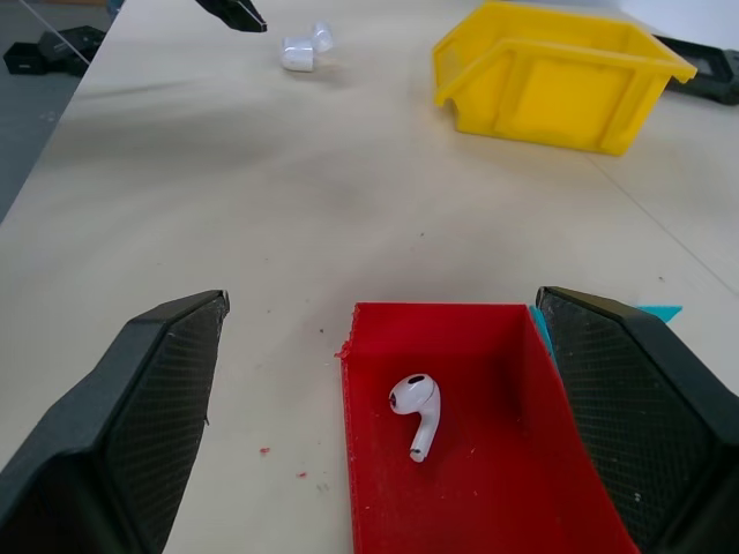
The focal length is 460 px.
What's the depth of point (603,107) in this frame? 0.359 m
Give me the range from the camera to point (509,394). 0.199 m
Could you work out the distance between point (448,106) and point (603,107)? 0.130 m
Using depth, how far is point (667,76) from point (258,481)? 0.390 m
